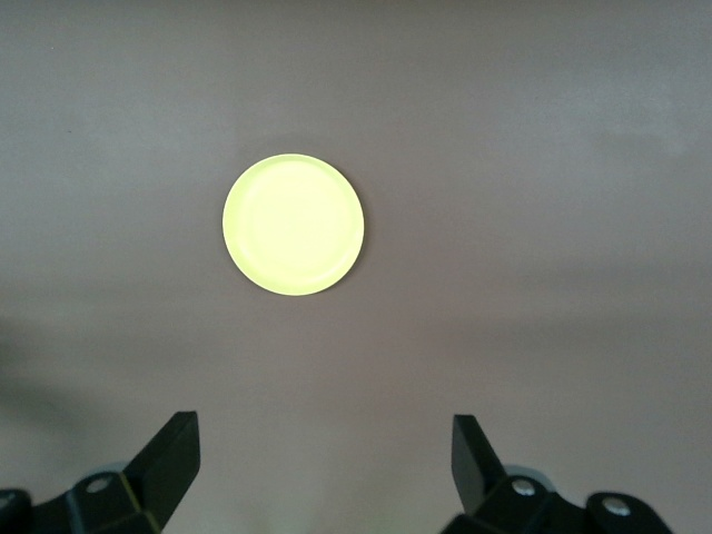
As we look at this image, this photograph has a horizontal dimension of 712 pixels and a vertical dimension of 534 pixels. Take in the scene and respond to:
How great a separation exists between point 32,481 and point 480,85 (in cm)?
87.6

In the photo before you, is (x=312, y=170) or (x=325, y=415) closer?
(x=312, y=170)

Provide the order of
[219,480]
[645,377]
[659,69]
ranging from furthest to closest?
[219,480], [645,377], [659,69]

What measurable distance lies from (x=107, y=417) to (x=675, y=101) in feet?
2.95

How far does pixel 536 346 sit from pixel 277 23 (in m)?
0.55

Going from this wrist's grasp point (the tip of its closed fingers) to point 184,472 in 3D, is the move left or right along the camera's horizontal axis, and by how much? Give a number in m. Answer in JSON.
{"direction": "left", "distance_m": 0.045}

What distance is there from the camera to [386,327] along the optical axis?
0.60 meters

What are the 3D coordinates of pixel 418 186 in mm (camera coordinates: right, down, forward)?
(79, -109, 568)

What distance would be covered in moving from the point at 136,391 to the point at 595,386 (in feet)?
2.20

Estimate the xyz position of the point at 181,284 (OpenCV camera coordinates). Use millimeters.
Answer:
(-248, 22, 602)

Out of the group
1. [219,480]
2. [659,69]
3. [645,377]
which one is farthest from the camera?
[219,480]

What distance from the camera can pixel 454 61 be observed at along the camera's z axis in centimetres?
53.8

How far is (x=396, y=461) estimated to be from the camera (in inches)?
25.29

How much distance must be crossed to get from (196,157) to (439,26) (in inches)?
13.92

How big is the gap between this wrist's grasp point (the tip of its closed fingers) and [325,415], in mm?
495

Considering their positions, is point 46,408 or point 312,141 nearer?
point 312,141

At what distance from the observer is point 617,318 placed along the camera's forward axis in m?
0.59

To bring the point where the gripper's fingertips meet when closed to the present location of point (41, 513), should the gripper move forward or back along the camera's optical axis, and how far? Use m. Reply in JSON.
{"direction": "back", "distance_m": 0.061}

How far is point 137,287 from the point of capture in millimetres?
604

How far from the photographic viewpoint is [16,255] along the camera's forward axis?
1.968 ft

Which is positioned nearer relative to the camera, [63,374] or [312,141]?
[312,141]

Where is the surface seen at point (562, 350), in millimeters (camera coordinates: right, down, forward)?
(287, 116, 604)

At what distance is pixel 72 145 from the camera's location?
57.0 centimetres

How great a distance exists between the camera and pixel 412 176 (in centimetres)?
56.5

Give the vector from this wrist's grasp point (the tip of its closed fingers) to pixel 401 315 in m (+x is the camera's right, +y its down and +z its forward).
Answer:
(0.070, 0.005, 0.437)

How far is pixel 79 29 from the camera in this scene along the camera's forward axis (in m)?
0.54

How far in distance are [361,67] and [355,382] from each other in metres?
0.43
